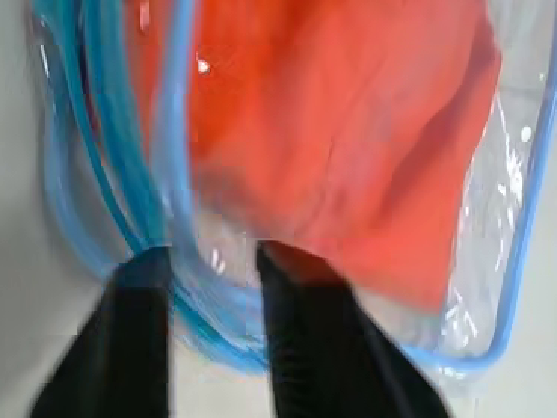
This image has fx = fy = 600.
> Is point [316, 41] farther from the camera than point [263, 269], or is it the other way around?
Of point [316, 41] and point [263, 269], the one with the larger depth is point [316, 41].
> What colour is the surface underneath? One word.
White
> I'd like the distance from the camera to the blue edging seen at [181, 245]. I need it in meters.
Seen from the camera, the blue edging seen at [181, 245] lies at a depth of 0.096 m.
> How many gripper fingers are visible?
Two black gripper fingers are visible.
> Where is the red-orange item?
It is in a clear plastic bag with blue edging.
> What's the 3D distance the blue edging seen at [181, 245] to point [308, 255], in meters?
The 3D distance between the blue edging seen at [181, 245] and point [308, 255] comes to 0.020 m.
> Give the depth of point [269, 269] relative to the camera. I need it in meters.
Looking through the camera, point [269, 269] is about 0.090 m away.
